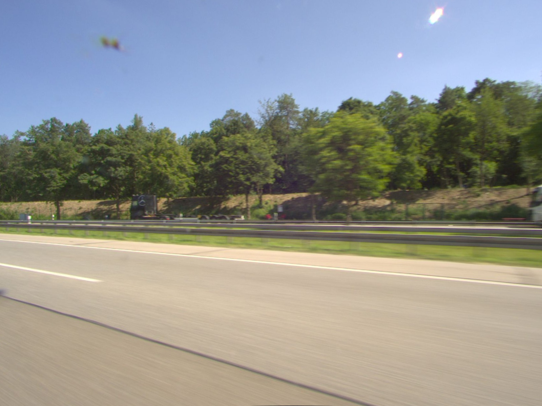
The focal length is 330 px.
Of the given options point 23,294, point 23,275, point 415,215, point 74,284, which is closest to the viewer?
point 23,294

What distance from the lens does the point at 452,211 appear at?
4141 cm

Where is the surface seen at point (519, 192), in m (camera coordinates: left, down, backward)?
(-32.72, -1.42, -41.91)

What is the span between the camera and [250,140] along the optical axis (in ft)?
156

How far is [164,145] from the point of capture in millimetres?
49288

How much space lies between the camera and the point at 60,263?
10.1 m

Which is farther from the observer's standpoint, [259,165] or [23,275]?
[259,165]

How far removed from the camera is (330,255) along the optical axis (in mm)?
11115

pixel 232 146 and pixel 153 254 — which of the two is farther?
pixel 232 146

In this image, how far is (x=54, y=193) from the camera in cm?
5327

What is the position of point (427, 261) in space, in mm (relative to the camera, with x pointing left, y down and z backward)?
(-4694, 1682, -9667)

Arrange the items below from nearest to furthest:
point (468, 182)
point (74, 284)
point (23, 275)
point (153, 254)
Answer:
point (74, 284) < point (23, 275) < point (153, 254) < point (468, 182)

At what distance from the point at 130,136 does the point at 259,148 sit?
21375 mm

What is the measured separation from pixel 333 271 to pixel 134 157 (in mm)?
52566

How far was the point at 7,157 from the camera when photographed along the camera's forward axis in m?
81.5

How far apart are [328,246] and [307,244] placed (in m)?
2.23

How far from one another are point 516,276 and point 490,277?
65 cm

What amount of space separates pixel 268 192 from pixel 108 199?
104ft

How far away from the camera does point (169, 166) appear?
4855 centimetres

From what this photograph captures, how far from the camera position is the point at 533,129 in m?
15.6

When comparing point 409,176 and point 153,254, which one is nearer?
point 153,254

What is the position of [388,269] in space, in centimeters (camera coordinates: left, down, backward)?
(-304, 166, -838)

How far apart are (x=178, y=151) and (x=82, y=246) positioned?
122 feet
